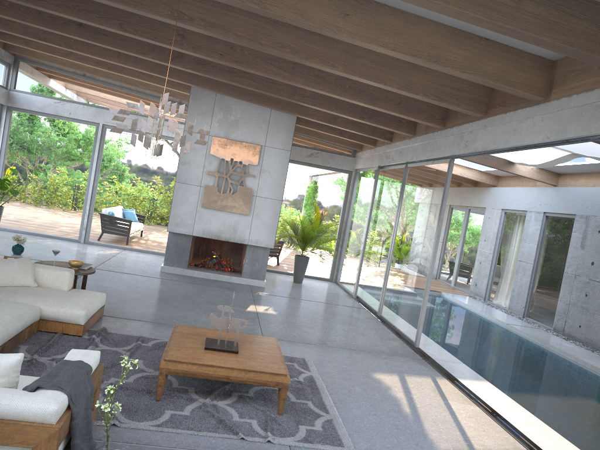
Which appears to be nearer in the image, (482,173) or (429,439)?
(429,439)

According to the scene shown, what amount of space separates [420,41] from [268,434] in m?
3.62

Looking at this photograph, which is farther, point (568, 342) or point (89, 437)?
point (568, 342)

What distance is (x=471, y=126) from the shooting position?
647 cm

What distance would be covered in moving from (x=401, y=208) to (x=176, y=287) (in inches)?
159

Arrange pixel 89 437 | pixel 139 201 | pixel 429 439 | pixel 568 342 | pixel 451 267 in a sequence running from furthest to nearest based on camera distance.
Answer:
1. pixel 451 267
2. pixel 139 201
3. pixel 568 342
4. pixel 429 439
5. pixel 89 437

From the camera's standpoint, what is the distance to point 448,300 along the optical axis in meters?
13.3

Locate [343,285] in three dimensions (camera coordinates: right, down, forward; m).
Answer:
(0.98, 1.35, 11.67)

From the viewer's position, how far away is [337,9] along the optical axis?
4639 millimetres

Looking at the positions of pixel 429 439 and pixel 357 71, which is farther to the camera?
pixel 357 71

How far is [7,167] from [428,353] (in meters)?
9.61

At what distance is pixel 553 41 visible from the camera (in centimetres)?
370

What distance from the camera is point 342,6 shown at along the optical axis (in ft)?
15.2

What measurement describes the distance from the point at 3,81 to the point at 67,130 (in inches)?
62.2

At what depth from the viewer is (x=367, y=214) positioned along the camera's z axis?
10761 millimetres

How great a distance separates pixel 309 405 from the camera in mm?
4586

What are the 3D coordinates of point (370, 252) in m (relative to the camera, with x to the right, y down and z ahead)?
(1.40, 0.56, 10.39)

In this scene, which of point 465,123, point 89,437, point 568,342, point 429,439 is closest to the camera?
point 89,437

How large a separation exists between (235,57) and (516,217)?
9.06 meters

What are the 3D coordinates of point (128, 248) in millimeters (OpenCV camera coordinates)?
(-3882, 522, 11730)

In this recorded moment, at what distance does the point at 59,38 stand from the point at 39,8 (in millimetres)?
2337

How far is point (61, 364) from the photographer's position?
3181mm

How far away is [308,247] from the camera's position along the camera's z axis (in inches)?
455
